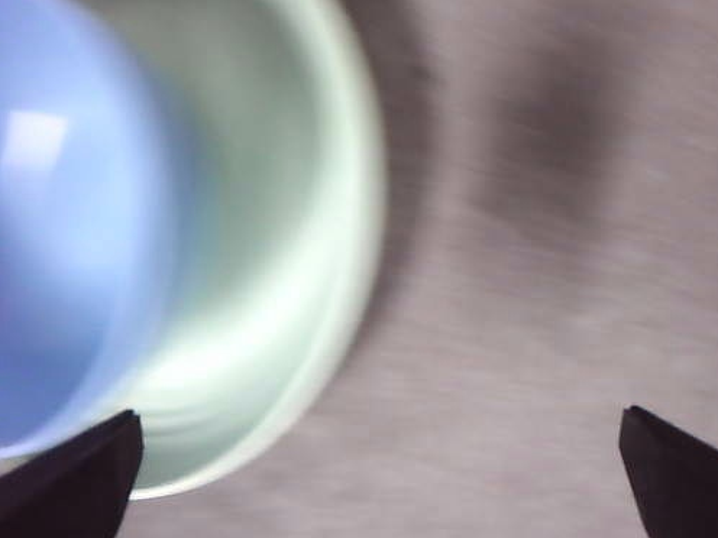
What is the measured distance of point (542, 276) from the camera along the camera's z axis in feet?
0.617

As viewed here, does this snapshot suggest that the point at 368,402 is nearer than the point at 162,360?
Yes

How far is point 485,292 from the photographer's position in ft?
0.638

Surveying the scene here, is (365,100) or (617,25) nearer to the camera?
(617,25)

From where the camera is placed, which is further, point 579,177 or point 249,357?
point 249,357

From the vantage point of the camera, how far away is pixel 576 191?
0.183 meters

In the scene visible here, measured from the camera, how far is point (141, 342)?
0.236m

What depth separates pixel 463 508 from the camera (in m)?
0.202

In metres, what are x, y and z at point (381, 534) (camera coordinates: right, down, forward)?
(0.007, 0.087, 0.212)

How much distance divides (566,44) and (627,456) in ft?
0.384

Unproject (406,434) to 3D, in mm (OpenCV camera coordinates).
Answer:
(15, 53, 207)

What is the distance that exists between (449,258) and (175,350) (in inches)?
4.13

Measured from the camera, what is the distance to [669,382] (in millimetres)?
177

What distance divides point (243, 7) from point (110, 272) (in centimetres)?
10.3

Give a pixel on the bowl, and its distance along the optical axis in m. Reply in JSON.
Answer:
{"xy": [23, 204], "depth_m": 0.244}

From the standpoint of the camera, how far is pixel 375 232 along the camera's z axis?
8.13 inches

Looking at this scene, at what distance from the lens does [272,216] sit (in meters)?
0.219

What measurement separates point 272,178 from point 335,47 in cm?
5.2
